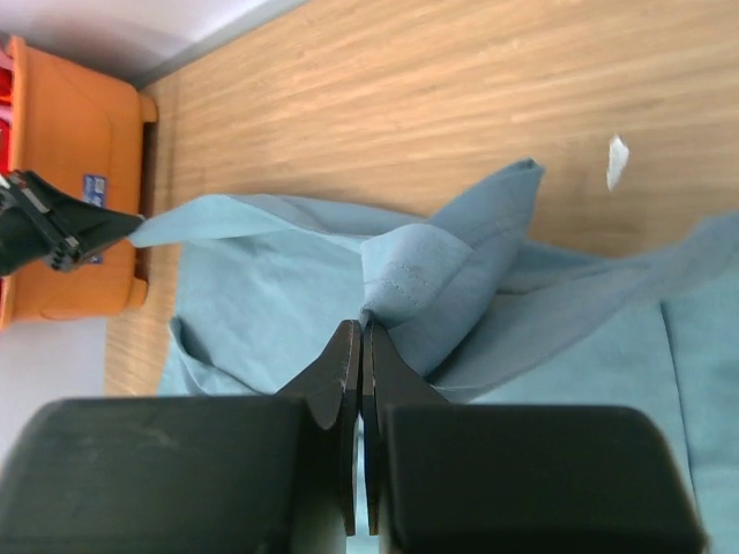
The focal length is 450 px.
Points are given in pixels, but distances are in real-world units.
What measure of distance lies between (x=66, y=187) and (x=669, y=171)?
2.127 feet

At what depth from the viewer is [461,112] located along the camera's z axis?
325 millimetres

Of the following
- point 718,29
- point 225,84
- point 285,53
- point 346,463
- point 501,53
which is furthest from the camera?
point 225,84

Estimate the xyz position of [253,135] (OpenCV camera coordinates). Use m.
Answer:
(-0.131, -0.156, 0.500)

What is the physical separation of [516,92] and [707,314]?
17.4 centimetres

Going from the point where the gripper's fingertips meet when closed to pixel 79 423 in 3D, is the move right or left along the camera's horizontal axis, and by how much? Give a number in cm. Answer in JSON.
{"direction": "left", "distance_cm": 1.9}

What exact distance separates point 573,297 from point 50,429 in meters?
0.258

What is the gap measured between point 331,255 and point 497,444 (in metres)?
0.380

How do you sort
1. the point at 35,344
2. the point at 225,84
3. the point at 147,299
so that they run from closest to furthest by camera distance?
the point at 225,84, the point at 147,299, the point at 35,344

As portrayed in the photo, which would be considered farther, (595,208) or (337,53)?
(337,53)

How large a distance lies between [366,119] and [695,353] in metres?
0.290

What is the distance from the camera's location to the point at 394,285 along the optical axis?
15.3 cm

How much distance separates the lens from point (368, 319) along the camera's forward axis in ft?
0.474

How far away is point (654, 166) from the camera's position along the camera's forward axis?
24.4 cm

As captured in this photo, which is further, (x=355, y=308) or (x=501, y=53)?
(x=355, y=308)

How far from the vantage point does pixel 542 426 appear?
0.111ft

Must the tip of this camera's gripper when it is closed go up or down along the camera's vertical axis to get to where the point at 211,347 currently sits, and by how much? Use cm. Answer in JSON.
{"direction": "down", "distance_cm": 6.8}

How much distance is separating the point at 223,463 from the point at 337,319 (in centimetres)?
37.0

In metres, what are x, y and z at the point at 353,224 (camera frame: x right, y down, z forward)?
(-0.014, -0.043, 0.376)

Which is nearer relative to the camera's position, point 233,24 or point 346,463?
point 346,463

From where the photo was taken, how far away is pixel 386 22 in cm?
37.5

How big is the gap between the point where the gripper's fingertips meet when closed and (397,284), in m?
0.020

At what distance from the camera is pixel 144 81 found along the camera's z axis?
73.0 cm

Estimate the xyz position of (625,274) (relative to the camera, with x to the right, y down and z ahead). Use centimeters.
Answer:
(13.8, -0.1, 24.4)

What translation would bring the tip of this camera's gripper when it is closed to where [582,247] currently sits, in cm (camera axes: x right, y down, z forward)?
(12.8, -3.5, 11.8)

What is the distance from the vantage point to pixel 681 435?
22.8 centimetres

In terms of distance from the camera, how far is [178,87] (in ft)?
2.057
